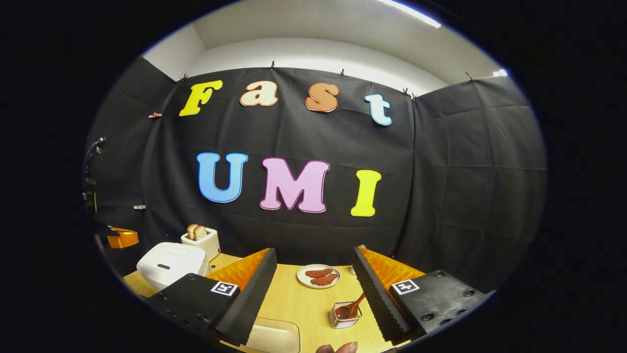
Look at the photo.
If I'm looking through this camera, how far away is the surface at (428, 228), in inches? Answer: 28.5 inches
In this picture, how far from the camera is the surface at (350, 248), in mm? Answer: 853 millimetres
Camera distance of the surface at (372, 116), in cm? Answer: 91.1 centimetres
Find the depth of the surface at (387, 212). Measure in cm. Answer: 89.9 centimetres
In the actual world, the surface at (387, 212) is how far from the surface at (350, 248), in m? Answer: 0.348 metres
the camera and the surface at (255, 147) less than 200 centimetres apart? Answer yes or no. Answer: yes
